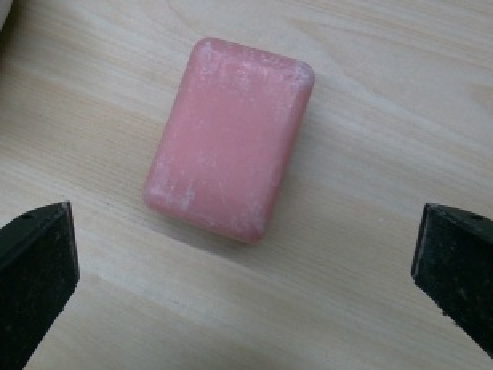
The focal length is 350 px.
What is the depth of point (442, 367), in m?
0.150
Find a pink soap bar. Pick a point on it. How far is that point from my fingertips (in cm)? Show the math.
Where the fingertips would meet: pixel (241, 212), depth ≈ 11.2 cm
Pink soap bar: pixel (220, 162), depth ≈ 14.0 cm
Ahead = object depth - fingertip depth = 14.0 - 11.2 = 2.8 cm
Right of the fingertips ≈ -0.6 cm
Down from the fingertips ≈ -1.8 cm
Distance = √(ahead² + right² + down²) = √(2.8² + (-0.6)² + (-1.8)²) = 3.4 cm
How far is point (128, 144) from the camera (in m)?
0.175
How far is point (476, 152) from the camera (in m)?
0.155
